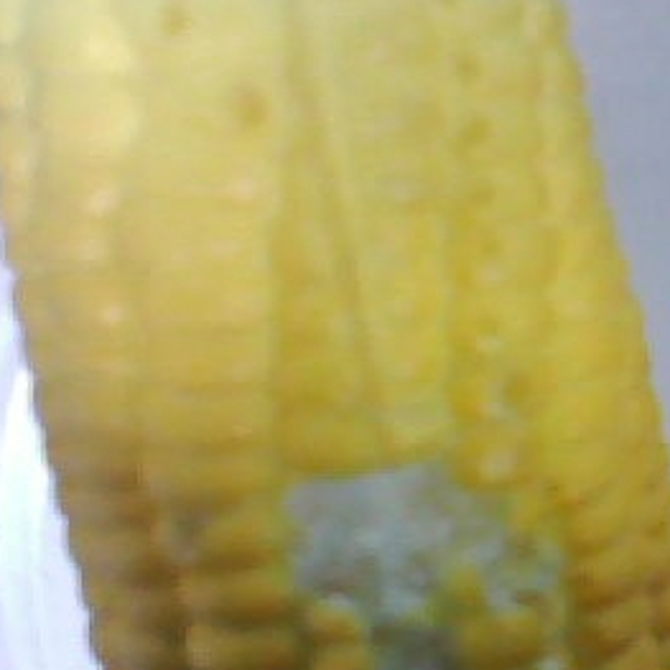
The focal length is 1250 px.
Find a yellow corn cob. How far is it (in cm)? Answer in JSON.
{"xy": [327, 306], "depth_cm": 8.1}
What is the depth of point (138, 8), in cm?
8.0
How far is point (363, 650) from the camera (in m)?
0.088
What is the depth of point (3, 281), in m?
0.181
